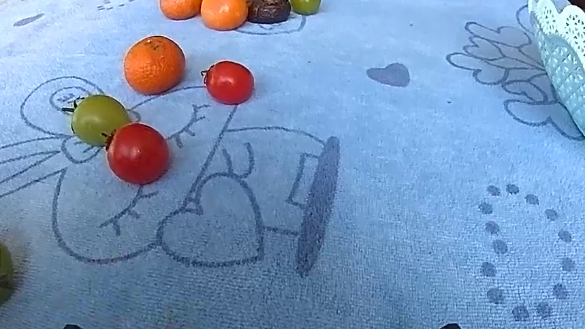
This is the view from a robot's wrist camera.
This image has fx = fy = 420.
Imagine the robot picked up the blue towel at (364, 311) and placed it at the smaller red tomato at (229, 81). Would it have moved the object closer to the camera or farther from the camera? farther
Across the image, toward the orange at (154, 64), which way does the dark fruit at (269, 8) need to go? Left or right? left
Keeping the blue towel at (364, 311) where it is, which way must the orange at (154, 64) be moved to reach it, right or left? right
Is the blue towel at (364, 311) on the right-hand or left-hand side of the smaller red tomato at (229, 81) in this picture? right
Does the smaller red tomato at (229, 81) span more than 0.014 m in width? yep
To be placed on the orange at (154, 64), does the dark fruit at (269, 8) have to go down or up in the frame? down
